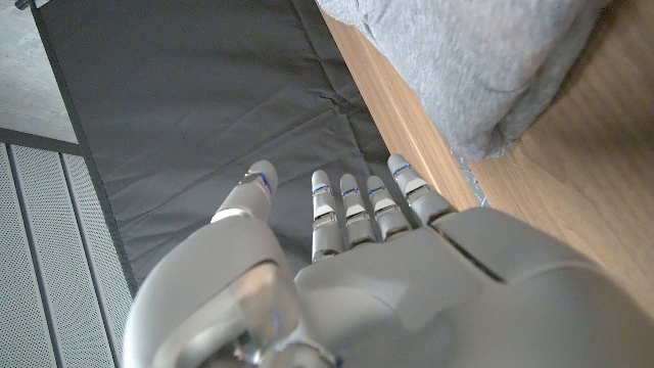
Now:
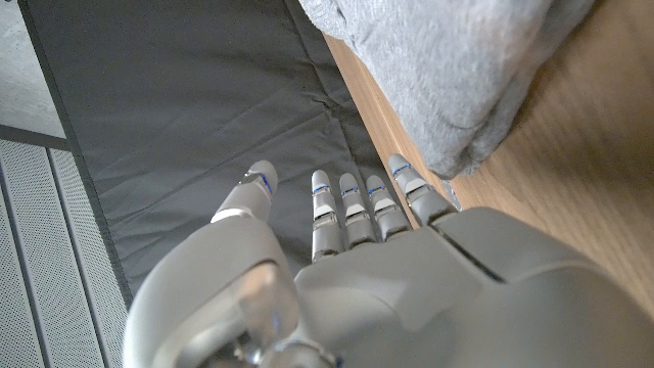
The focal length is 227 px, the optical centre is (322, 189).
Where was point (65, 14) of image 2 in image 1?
[76, 20]
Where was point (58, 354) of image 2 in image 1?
[71, 355]
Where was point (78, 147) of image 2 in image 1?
[88, 150]
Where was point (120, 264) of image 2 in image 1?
[129, 265]
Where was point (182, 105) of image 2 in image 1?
[189, 106]
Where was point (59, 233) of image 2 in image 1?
[71, 236]
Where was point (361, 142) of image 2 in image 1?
[369, 138]
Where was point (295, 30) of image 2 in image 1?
[301, 26]
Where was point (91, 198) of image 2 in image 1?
[101, 200]
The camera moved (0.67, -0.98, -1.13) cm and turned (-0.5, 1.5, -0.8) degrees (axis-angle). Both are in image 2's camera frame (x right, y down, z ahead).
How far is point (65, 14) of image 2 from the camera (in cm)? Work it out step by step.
In image 1: (76, 20)
Lens distortion: small, but non-square pixels can throw off triangulation
Estimated depth: about 70.2 cm
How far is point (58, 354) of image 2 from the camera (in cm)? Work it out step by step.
In image 1: (71, 355)
Lens distortion: small, but non-square pixels can throw off triangulation
Estimated depth: about 97.7 cm
